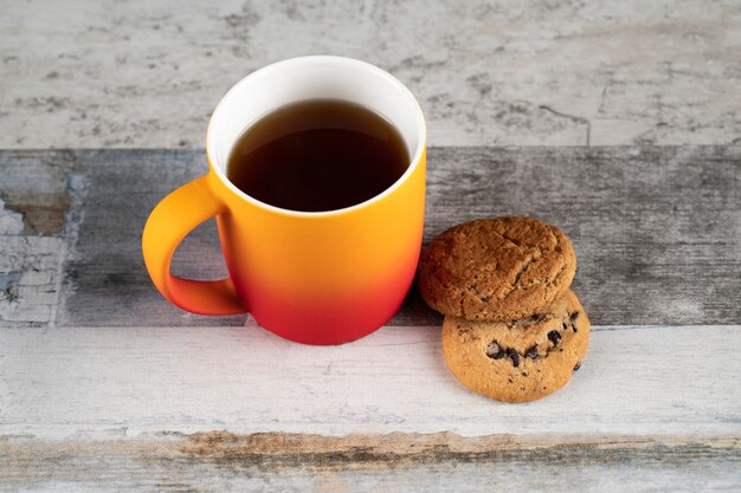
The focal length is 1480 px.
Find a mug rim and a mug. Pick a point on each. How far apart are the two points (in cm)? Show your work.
Mug rim: at (320, 59), depth ≈ 58.5 cm
Mug: at (298, 245), depth ≈ 55.4 cm
Offset in the image plane ≈ 7.4 cm
Depth offset = 58.5 − 55.4 = 3.1 cm
Total distance = √(offset in the image plane² + depth offset²) = √(7.4² + 3.1²) = 8.0 cm
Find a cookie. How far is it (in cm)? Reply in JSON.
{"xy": [496, 268], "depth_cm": 59.4}
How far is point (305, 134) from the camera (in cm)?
59.2
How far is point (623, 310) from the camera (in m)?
0.630
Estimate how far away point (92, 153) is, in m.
0.683
